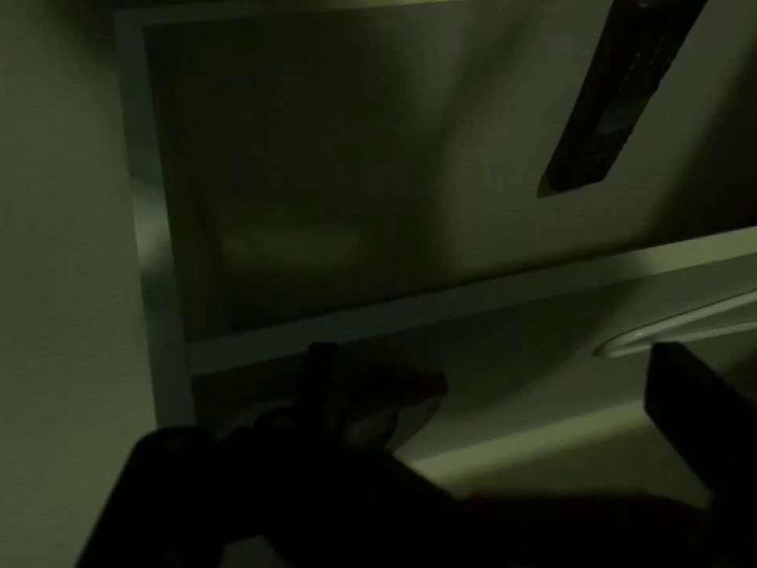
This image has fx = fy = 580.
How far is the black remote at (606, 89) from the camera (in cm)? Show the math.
Physical span ≈ 4.8 cm
Endpoints: (585, 77), (643, 110)
Span in pixels = √((643 − 585)² + (110 − 77)²) = 67 px
Distance = focal length × physical span ÷ span in pixels = 580 × 4.8 ÷ 67 = 41.6 cm
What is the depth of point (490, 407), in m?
0.41
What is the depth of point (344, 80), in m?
0.35
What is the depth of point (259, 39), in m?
0.31
